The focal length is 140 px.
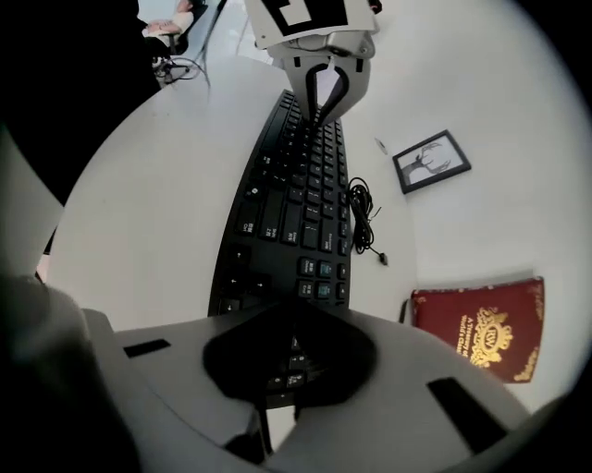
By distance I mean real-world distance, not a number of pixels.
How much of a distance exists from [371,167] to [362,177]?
0.070 metres

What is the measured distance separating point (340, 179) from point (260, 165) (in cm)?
9.4

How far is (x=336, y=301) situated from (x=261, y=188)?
0.128m

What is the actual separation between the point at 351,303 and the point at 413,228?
31.4 cm

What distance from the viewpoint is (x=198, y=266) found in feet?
0.281

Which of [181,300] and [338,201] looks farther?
[338,201]

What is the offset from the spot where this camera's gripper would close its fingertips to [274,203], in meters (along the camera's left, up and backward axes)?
(0.013, 0.080, -0.016)

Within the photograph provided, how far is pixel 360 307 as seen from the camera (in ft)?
0.509

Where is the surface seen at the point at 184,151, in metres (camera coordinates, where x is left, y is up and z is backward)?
(0.099, 0.073, -0.094)

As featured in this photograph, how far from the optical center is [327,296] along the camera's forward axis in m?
0.121

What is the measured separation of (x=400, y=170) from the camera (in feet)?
1.156

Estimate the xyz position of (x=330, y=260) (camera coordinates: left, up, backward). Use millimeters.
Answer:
(-34, -26, -133)

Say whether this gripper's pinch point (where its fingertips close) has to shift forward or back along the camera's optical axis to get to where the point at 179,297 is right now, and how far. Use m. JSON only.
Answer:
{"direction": "back", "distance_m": 0.032}

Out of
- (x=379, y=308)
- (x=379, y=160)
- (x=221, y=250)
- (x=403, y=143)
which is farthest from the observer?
(x=403, y=143)

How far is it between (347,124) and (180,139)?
33.4cm

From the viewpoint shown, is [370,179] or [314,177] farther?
[370,179]

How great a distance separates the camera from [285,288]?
0.112m

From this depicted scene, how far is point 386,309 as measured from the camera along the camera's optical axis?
7.21 inches

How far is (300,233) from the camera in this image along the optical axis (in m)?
0.127

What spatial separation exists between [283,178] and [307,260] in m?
0.081

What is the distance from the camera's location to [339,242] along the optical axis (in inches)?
5.51

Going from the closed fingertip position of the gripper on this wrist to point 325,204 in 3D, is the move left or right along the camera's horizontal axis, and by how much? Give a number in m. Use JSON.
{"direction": "right", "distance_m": 0.037}

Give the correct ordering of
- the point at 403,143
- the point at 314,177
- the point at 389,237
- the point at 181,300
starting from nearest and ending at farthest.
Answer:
the point at 181,300 → the point at 314,177 → the point at 389,237 → the point at 403,143

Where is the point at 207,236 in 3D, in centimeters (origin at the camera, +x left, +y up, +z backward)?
(6.5, -0.2, -9.3)

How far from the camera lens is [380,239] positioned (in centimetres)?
20.9

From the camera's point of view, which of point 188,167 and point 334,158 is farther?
point 334,158

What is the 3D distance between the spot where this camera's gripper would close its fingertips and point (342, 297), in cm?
5.7
